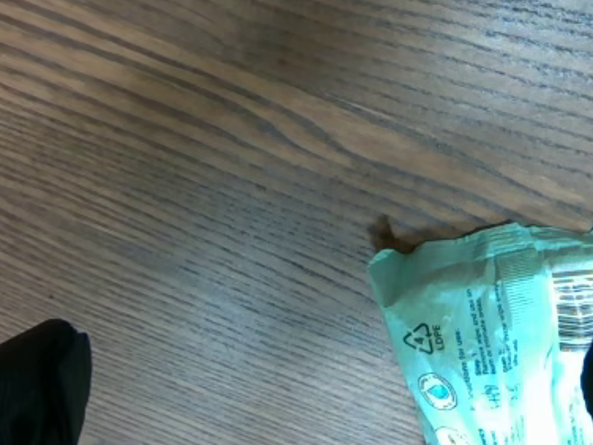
From the wrist camera view, how far is the packet seen at (499, 300) from the fingertips?
A: 8 centimeters
B: 15 centimeters
C: 29 centimeters
A: 8 centimeters
